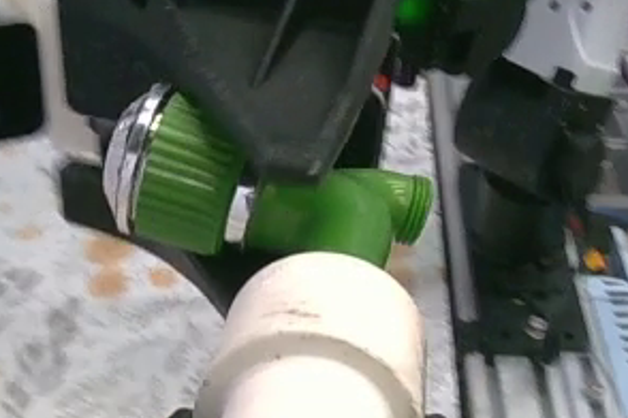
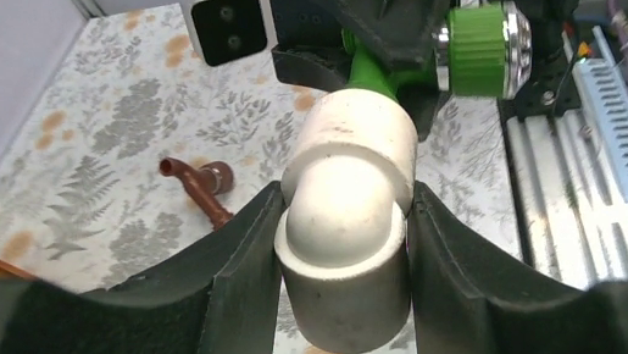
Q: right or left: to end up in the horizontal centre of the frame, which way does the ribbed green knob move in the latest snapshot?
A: Left
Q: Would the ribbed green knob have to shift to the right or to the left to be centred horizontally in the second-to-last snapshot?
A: Right
